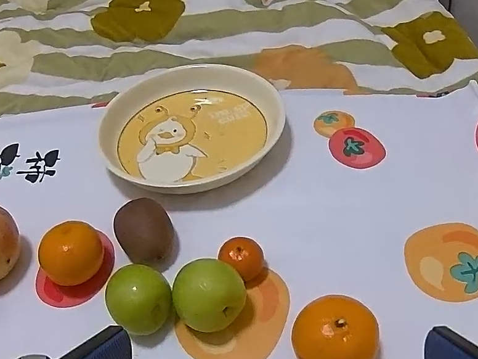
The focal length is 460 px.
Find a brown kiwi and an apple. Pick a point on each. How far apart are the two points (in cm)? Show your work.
Brown kiwi: pixel (141, 224), depth ~ 37.4 cm
Apple: pixel (210, 291), depth ~ 32.2 cm
Difference across the image ~ 8.0 cm
Depth difference = 37.4 - 32.2 = 5.2 cm
Total distance = sqrt(difference across the image**2 + depth difference**2) = sqrt(8.0**2 + 5.2**2) = 9.5 cm
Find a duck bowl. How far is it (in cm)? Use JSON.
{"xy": [193, 127], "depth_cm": 49.1}
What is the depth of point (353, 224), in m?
0.413
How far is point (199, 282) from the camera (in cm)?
32.5
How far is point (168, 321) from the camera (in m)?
0.355
